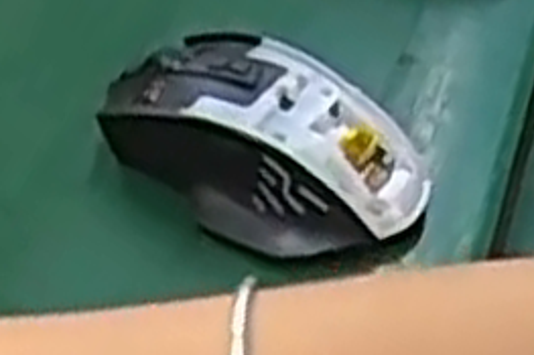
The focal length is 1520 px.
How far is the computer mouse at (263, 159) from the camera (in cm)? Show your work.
Edges: (153, 51), (390, 243)
Actual size ≈ 10.3 cm
Size in pixels = sqrt((390 - 153)^2 + (243 - 51)^2) = 305 px
Depth = focal length * actual size / size in pixels = 1520 * 10.3 / 305 = 51.3 cm
